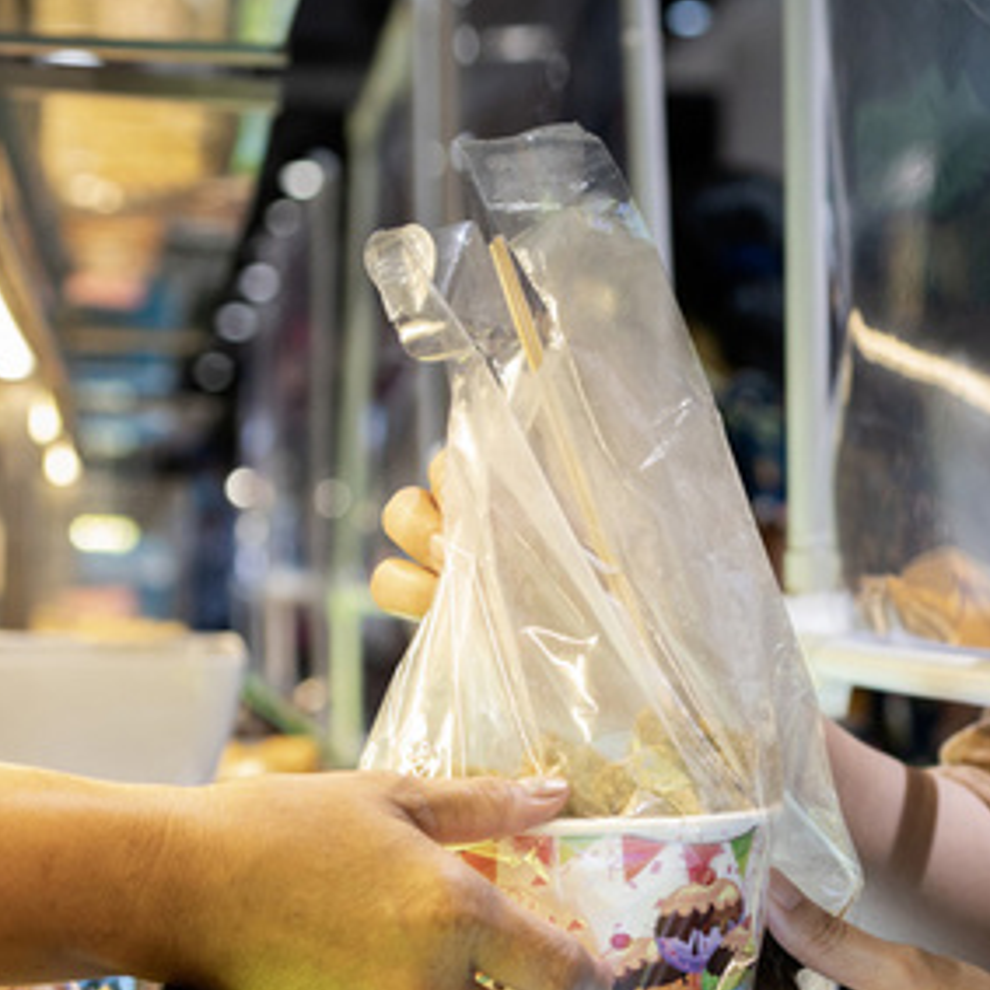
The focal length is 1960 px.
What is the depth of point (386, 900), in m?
0.60
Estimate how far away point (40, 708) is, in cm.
120.4
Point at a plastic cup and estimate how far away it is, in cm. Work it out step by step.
Position in the image: (648, 914)
Opposite edges: (519, 834), (750, 988)
Apparent span = sqrt((750 - 519)**2 + (988 - 834)**2) = 278 px
Real span ~ 8.9 cm
Depth = focal length * real span / apparent span = 1960 * 8.9 / 278 = 62.7 cm
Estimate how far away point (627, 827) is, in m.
0.62
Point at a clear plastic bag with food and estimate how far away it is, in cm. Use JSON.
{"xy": [606, 596], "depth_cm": 68.7}
